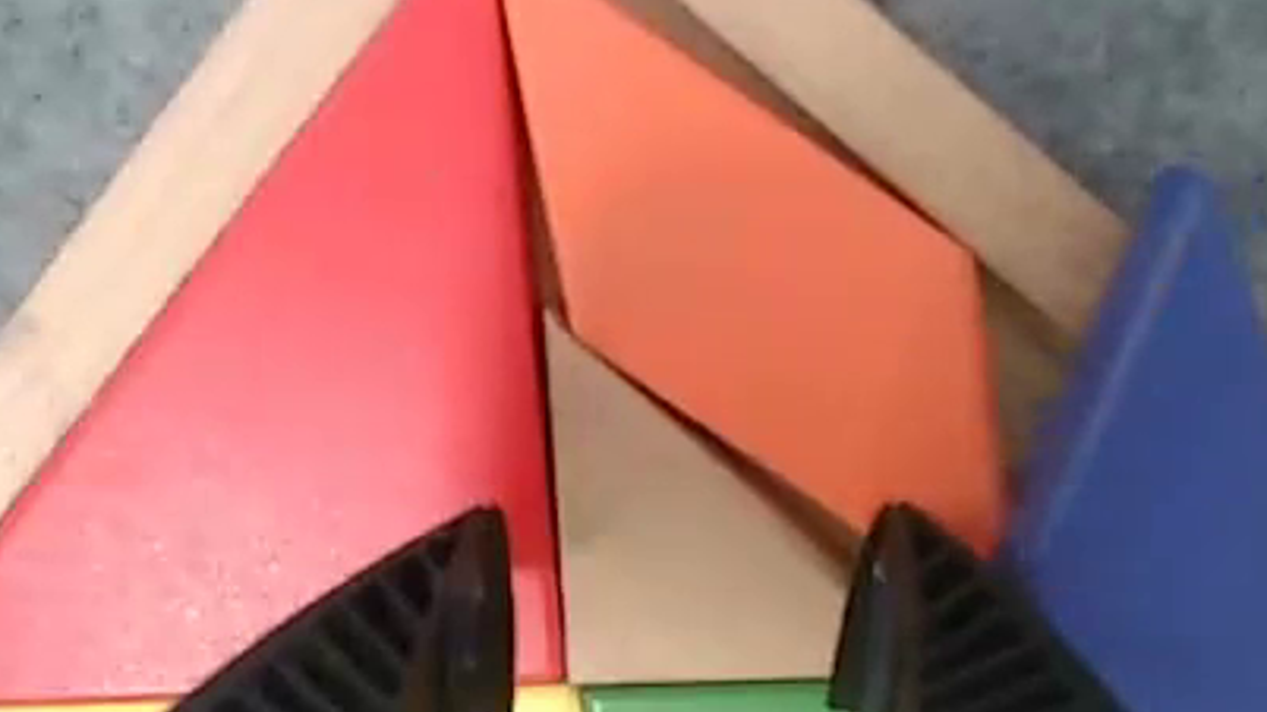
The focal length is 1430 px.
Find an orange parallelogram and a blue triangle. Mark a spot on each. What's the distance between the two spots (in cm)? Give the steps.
Orange parallelogram: at (739, 272), depth ≈ 13.2 cm
Blue triangle: at (1192, 521), depth ≈ 12.4 cm
Gap across the image ≈ 4.4 cm
Depth gap = 13.2 − 12.4 = 0.8 cm
Distance = √(gap across the image² + depth gap²) = √(4.4² + 0.8²) = 4.5 cm
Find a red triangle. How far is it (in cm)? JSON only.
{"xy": [313, 370], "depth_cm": 14.0}
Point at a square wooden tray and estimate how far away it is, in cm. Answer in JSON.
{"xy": [187, 159], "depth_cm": 13.9}
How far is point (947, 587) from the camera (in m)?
0.12
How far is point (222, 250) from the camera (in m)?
0.14
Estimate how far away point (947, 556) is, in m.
0.12
